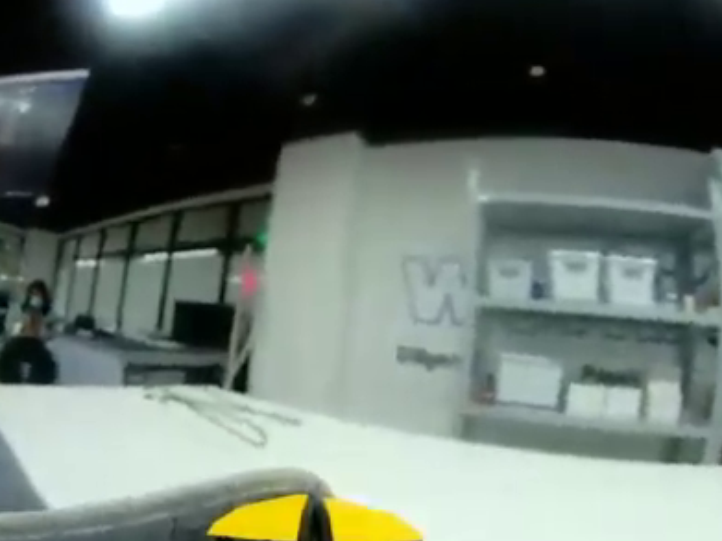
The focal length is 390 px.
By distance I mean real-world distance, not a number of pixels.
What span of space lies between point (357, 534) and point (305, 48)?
270.3 cm

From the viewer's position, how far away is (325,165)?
3.03 metres

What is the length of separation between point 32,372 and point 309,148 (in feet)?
9.46

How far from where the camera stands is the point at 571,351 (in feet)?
7.28

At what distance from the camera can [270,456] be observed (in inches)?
23.03

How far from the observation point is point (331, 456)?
0.64m

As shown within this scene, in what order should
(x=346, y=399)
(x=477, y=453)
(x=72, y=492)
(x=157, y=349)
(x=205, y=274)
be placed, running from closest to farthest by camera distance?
(x=72, y=492) → (x=477, y=453) → (x=157, y=349) → (x=346, y=399) → (x=205, y=274)

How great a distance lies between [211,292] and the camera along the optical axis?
155.67 inches

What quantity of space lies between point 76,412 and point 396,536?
0.76m

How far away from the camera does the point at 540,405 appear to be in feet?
6.36

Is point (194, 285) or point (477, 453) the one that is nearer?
point (477, 453)

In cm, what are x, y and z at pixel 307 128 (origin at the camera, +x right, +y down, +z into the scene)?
(-42.5, -123.4, 320.8)

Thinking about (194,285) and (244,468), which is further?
(194,285)

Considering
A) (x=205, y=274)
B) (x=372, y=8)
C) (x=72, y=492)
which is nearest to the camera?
(x=72, y=492)

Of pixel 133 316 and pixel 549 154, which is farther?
pixel 133 316

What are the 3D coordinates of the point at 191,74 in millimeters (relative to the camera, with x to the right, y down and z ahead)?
(-1206, -1530, 2504)

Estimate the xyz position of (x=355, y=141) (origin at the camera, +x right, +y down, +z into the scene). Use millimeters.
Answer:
(-21, -1021, 2983)

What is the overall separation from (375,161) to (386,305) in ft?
3.79

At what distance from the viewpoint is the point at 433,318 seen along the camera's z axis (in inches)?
104.09

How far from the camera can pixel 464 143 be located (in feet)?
9.27

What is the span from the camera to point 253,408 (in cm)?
95.7

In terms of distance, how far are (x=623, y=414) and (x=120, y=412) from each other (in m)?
2.30

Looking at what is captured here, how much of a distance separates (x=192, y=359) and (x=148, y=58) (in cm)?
223.5
